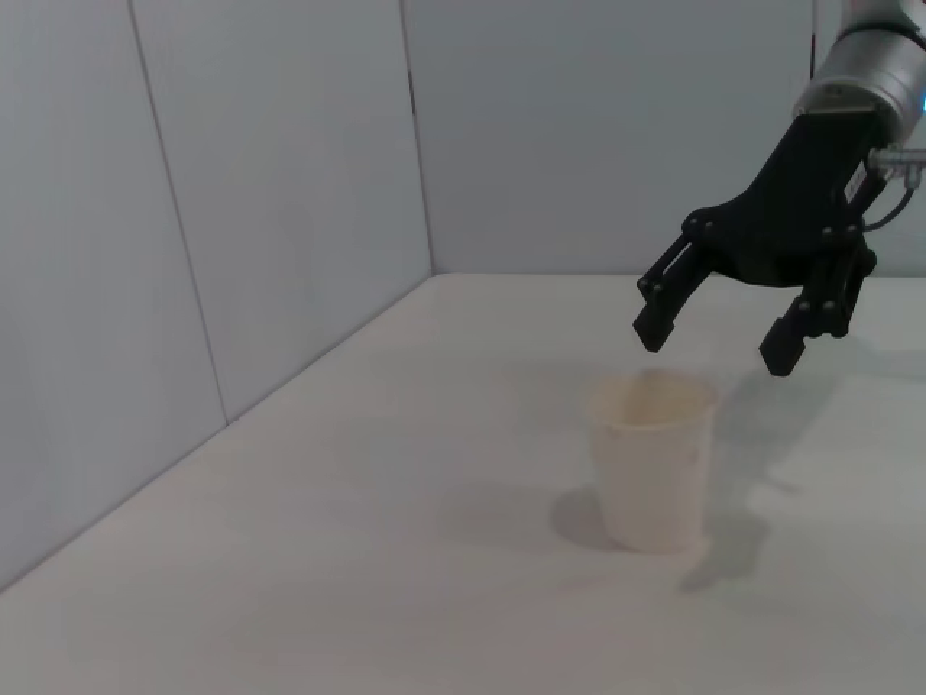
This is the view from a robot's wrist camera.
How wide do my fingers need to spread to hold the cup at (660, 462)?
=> 0.057 m.
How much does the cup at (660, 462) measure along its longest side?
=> 0.098 m.
